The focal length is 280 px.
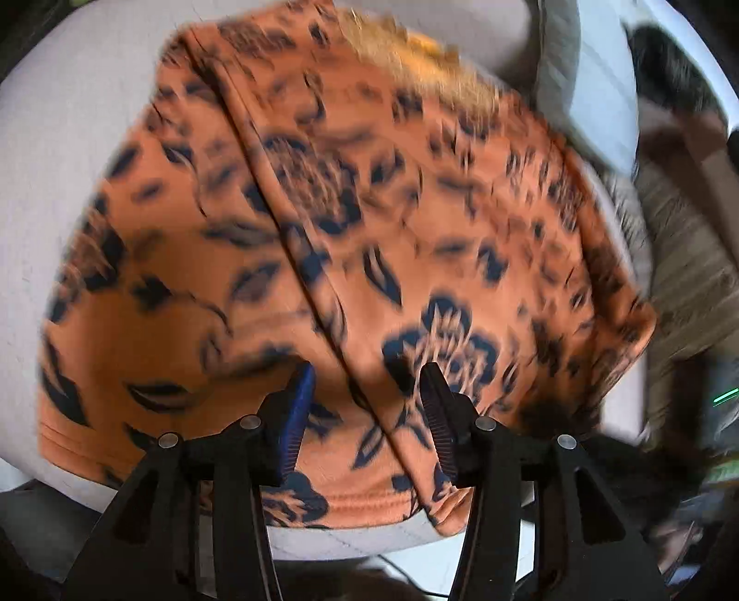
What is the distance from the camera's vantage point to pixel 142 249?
0.129 m

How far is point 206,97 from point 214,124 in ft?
0.117

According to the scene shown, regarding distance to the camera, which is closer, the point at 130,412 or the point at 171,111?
the point at 130,412

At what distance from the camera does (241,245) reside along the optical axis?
14.7 cm

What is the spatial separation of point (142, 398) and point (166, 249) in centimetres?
8.6

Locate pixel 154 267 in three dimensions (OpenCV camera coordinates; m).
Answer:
(-0.120, -0.021, 0.131)

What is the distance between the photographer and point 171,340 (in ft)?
0.418

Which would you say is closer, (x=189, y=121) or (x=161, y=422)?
(x=161, y=422)

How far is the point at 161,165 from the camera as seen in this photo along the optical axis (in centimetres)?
14.1

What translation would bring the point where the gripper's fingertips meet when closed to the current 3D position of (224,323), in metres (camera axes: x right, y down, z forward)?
(-0.074, -0.024, 0.008)

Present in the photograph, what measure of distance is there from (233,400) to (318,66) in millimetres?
272

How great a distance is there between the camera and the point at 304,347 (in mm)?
146

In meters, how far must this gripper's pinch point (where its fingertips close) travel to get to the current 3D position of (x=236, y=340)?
0.069

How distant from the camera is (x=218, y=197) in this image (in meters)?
0.148

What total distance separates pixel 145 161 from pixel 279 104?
107mm

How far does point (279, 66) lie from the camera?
0.176m

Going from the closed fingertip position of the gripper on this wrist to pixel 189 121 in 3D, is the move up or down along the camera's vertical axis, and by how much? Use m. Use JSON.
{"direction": "up", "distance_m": 0.166}

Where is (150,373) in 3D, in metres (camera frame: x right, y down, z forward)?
(-0.116, 0.038, 0.119)

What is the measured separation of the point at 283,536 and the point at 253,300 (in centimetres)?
14.6

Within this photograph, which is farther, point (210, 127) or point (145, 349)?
point (210, 127)

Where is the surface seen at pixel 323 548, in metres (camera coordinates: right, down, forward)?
(-0.027, 0.159, 0.134)

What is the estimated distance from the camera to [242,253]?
0.481 feet

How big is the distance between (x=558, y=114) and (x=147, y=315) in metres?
0.638

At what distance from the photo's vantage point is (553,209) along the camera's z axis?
0.839ft
